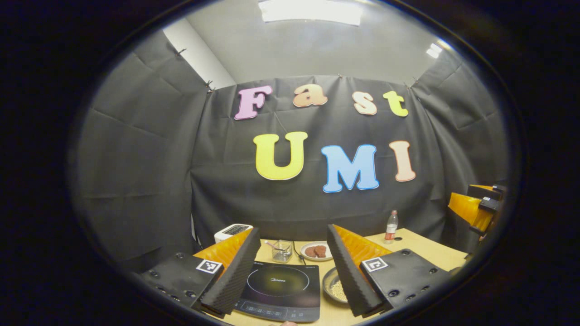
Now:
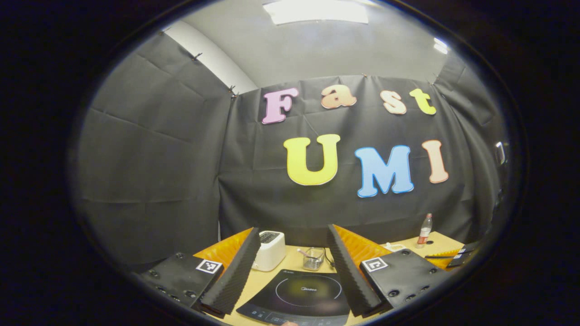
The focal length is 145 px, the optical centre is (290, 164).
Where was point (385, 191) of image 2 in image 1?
[350, 187]
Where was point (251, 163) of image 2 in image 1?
[222, 158]
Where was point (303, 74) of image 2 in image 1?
[282, 71]
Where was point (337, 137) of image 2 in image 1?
[304, 135]
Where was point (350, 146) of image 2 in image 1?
[318, 143]
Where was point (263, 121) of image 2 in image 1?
[236, 117]
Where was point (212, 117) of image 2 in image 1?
[187, 112]
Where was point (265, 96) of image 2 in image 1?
[240, 92]
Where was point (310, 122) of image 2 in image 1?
[280, 119]
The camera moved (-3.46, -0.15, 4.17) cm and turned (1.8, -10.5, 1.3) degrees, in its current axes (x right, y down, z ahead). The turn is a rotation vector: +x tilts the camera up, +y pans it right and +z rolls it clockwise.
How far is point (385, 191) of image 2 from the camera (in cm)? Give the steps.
Match in image 1: (350, 187)
Lens distortion: too large to triangulate
Depth ≈ 70.0 cm
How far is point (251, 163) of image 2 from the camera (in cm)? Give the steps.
Match in image 1: (222, 158)
Lens distortion: too large to triangulate
Depth ≈ 96.5 cm
